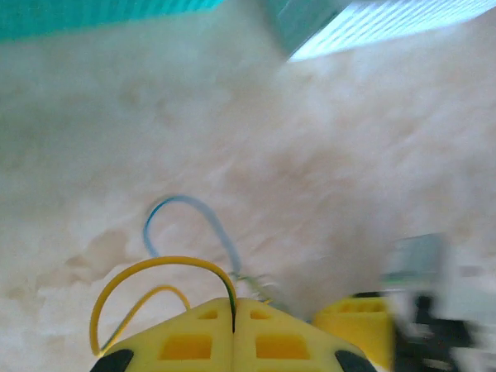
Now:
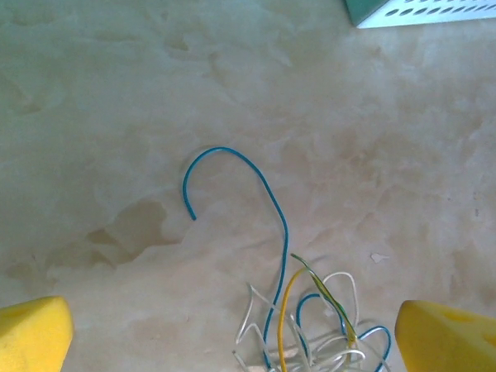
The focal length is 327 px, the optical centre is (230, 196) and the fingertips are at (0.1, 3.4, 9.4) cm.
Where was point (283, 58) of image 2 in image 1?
[222, 95]
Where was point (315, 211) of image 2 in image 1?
[256, 223]
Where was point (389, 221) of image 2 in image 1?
[326, 224]
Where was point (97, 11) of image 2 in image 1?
[58, 80]
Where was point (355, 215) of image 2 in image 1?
[294, 223]
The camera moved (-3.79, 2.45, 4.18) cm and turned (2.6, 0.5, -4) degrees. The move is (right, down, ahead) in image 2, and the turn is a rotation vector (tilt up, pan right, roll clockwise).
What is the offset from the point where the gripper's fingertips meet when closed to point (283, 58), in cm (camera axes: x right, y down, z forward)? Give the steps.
In image 1: (222, 95)
Lens distortion: small
Corrected for the turn = (222, 95) rotated by (-2.6, -0.5, 4) degrees = (226, 111)
Disparity in x = 226 - 283 = -57 px
Pixels from centre = 226 - 230 = -4 px
Depth = (focal length * move right - pixels from centre * move ahead) / disparity = (327 * (-3.79) - (-4) * 4.18) / (-57) = (-1239.33 - (-16.72)) / (-57) = -1222.61 / (-57) = 21.4 cm
Right of the camera: about 3.4 cm
Down from the camera: about -9.2 cm
From the fingertips = (right, down, depth) - fingertips = (3.4, -9.2, 21.4) - (0.1, 3.4, 9.4) = (3.3, -12.6, 12.0) cm
If I closed now, would that point be between the fingertips? no
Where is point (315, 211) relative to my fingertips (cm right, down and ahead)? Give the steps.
In image 1: (256, 223)
Lens distortion: small
Corrected for the turn = (256, 223) rotated by (-2.6, -0.5, 4) degrees = (251, 240)
Disparity in x = 251 - 315 = -64 px
Pixels from centre = 251 - 230 = 21 px
Depth = (focal length * move right - pixels from centre * move ahead) / disparity = (327 * (-3.79) - 21 * 4.18) / (-64) = (-1239.33 - 87.78) / (-64) = -1327.11 / (-64) = 20.7 cm
Right of the camera = (x - centre x) * depth / focal length = (315 - 230) * 20.7 / 327 = 5.4 cm
Down from the camera = (y - centre y) * depth / focal length = (211 - 196) * 20.7 / 327 = 0.9 cm
From the fingertips = (right, down, depth) - fingertips = (5.4, 0.9, 20.7) - (0.1, 3.4, 9.4) = (5.3, -2.5, 11.3) cm
If I closed now, would that point be between the fingertips? no
